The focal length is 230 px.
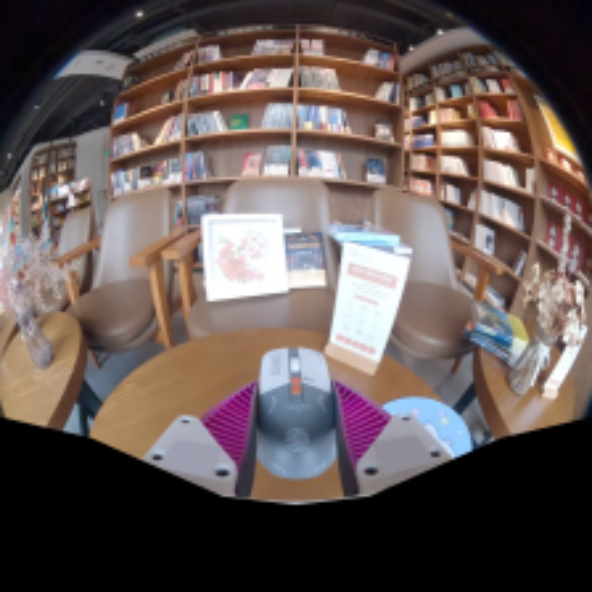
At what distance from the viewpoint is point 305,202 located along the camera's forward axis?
2.936 feet

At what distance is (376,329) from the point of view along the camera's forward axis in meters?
0.364

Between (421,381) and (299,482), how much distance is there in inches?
10.95

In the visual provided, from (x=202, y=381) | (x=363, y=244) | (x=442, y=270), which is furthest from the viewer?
(x=442, y=270)

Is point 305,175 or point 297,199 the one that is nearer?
point 297,199

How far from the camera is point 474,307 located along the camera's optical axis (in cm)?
52.5

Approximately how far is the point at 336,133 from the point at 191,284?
1.457m

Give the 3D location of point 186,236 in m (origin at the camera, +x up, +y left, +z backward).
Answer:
(0.214, 0.401, -0.761)

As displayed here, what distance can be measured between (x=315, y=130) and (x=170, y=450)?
5.920ft

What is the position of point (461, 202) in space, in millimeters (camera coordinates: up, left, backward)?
(1120, -1992, -2079)

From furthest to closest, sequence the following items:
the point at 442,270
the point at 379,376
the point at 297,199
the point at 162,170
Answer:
the point at 162,170, the point at 442,270, the point at 297,199, the point at 379,376

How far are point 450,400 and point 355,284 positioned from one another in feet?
3.346

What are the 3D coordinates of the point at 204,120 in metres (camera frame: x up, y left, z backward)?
(1.332, 0.696, -1.268)

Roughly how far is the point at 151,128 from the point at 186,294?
1882 mm

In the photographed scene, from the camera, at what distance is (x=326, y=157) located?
4.906 ft

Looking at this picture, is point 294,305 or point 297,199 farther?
point 297,199

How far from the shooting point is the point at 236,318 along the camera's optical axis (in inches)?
26.16

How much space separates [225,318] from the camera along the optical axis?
0.662 m

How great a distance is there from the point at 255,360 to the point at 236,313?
31.3 cm

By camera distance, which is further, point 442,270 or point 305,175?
point 305,175

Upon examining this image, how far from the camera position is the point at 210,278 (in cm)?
72.8

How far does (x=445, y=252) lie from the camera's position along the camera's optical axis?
0.952m

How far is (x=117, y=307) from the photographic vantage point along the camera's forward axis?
0.672 m
